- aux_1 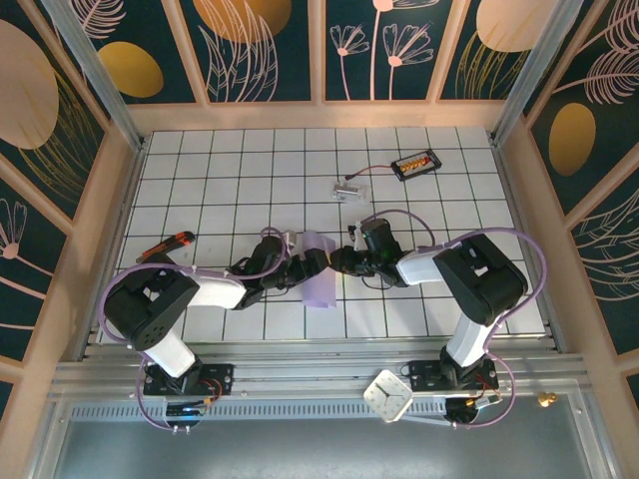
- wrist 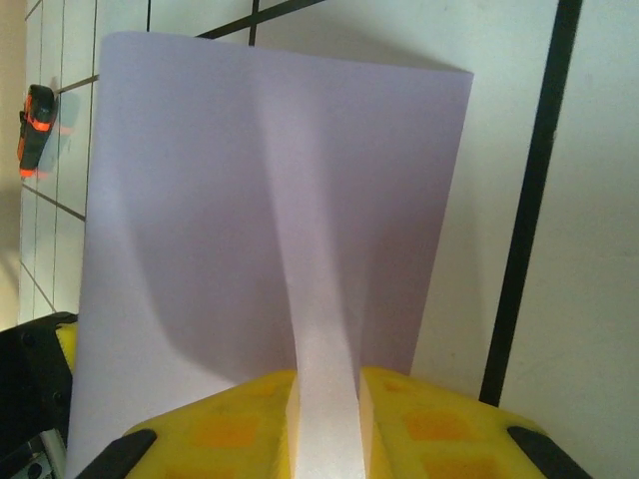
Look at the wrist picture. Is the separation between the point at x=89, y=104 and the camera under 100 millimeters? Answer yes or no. No.
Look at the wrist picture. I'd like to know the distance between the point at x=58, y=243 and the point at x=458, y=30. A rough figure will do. 386 millimeters.
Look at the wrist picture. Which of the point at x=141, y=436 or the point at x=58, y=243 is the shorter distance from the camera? The point at x=141, y=436.
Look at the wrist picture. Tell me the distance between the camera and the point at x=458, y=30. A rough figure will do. 83 millimeters.
